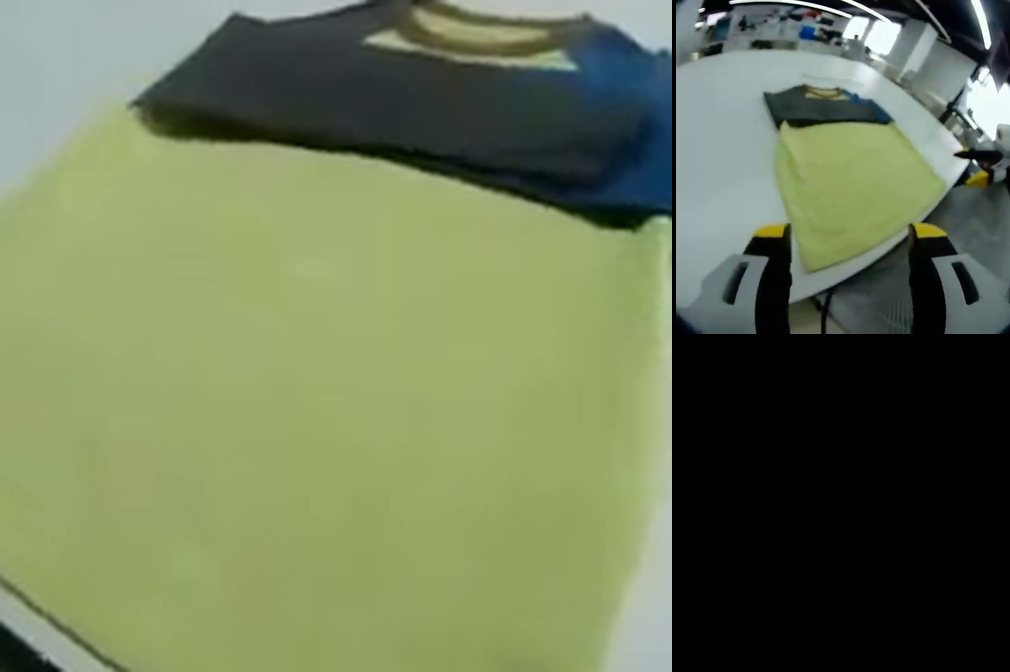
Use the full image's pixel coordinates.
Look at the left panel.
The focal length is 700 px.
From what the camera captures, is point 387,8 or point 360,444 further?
point 387,8

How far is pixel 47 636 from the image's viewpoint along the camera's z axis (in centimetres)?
20.6

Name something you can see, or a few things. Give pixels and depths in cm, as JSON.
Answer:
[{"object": "yellow panel", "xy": [304, 404], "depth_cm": 25.3}]

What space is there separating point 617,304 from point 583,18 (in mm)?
264

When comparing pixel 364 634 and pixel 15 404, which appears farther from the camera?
pixel 15 404

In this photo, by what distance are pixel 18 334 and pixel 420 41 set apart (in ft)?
0.997

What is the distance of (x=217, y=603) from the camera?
0.207 metres

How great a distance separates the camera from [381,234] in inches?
12.12

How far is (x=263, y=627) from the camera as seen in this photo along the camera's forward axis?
199 millimetres

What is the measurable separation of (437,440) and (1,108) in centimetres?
45.7

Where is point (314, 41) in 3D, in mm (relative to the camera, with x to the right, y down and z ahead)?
(-15, -200, 451)

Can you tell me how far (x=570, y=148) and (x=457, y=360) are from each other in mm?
140

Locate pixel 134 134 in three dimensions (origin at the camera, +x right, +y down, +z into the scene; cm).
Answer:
(-12.1, -12.1, 40.1)

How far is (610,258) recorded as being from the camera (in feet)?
0.898

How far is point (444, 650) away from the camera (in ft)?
0.607

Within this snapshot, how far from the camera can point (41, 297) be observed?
1.049ft

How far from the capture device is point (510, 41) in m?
0.413

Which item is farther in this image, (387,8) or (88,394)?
(387,8)
